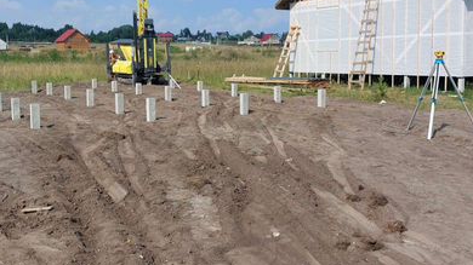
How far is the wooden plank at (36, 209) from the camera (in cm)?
679.3
